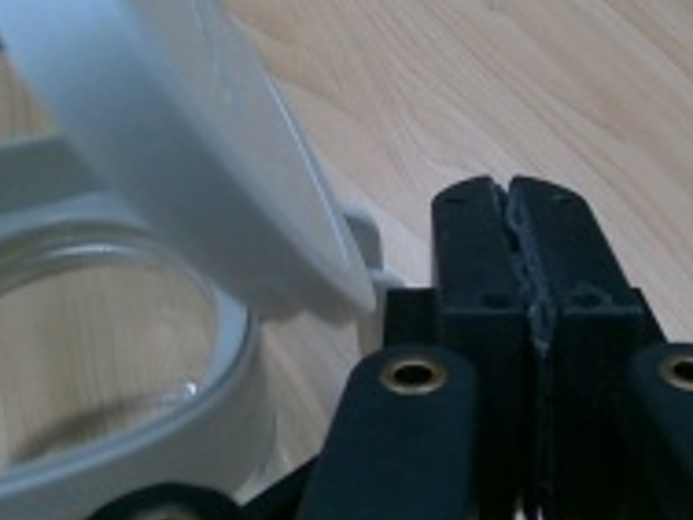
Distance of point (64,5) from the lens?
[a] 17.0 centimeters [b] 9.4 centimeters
[b] 9.4 centimeters
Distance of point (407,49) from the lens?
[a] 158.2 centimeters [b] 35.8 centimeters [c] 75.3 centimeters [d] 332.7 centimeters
[b] 35.8 centimeters
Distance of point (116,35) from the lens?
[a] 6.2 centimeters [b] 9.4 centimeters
[b] 9.4 centimeters
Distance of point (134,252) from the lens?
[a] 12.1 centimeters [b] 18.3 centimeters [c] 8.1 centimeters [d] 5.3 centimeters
[b] 18.3 centimeters
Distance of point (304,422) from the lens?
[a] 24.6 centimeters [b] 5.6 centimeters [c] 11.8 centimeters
[a] 24.6 centimeters
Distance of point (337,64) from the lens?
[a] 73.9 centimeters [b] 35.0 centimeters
[b] 35.0 centimeters
